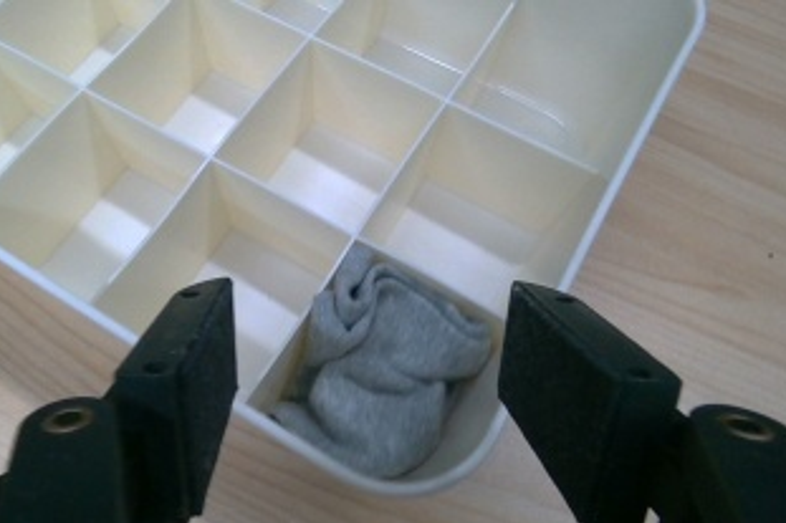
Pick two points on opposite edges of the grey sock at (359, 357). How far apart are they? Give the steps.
True size: about 5.4 cm
Opposite edges: (309, 326), (449, 412)
Size in the image = sqrt((449 - 309)^2 + (412 - 326)^2) = 164 px
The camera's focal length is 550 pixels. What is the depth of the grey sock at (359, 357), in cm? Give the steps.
Depth = focal length * true size / size in the image = 550 * 5.4 / 164 = 18.1 cm
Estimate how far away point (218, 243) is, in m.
0.225
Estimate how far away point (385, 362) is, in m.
0.178
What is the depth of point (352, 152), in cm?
24.1
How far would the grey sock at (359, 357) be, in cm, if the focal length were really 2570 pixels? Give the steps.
Depth = focal length * true size / size in the image = 2570 * 5.4 / 164 = 84.6 cm
